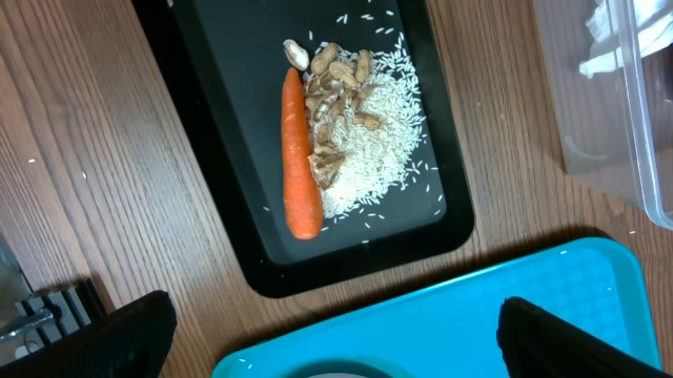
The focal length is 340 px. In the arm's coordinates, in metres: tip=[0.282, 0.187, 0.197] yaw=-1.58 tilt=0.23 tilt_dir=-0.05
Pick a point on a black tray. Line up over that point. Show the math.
Black tray: at (216, 38)
Going straight down, the gripper lands at: (335, 182)
Gap right in the picture ≈ -0.094 m
Gap up in the picture ≈ 0.110 m
Picture right, in the arm's axes = (cos(yaw), sin(yaw)) = (cos(-1.58), sin(-1.58)) = (-0.009, -1.000)
Picture up, in the arm's axes = (-sin(yaw), cos(yaw)) = (1.000, -0.009)
Move = gap right × picture right + gap up × picture up = -0.094 × (-0.009, -1.000) + 0.110 × (1.000, -0.009) = (0.111, 0.093) m
New position = tip + move = (0.282, 0.187) + (0.111, 0.093) = (0.393, 0.280) m
Distance to move = √(0.111² + 0.093²) = 0.145 m
Lined up already (within 0.02 m)? 0.145 ≥ 0.02, so no
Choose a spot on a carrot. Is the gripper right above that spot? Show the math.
Carrot: at (302, 200)
Going straight down, the gripper lands at: (335, 182)
Gap right in the picture ≈ -0.025 m
Gap up in the picture ≈ -0.013 m
Picture right, in the arm's axes = (cos(yaw), sin(yaw)) = (cos(-1.58), sin(-1.58)) = (-0.009, -1.000)
Picture up, in the arm's axes = (-sin(yaw), cos(yaw)) = (1.000, -0.009)
Move = gap right × picture right + gap up × picture up = -0.025 × (-0.009, -1.000) + (-0.013) × (1.000, -0.009) = (-0.013, 0.025) m
New position = tip + move = (0.282, 0.187) + (-0.013, 0.025) = (0.269, 0.212) m
Distance to move = √((-0.013)² + 0.025²) = 0.028 m
Lined up (within 0.02 m)? 0.028 ≥ 0.02, so no
